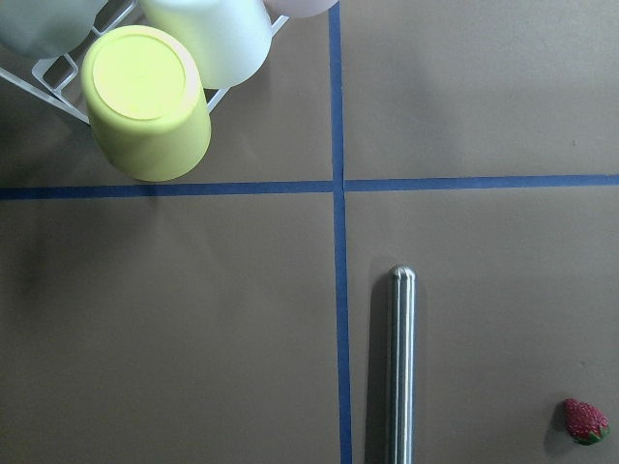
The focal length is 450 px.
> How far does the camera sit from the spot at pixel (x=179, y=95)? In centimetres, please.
22.5cm
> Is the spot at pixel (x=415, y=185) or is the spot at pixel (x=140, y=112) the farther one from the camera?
The spot at pixel (x=415, y=185)
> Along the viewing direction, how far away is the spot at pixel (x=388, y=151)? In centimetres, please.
38.2cm
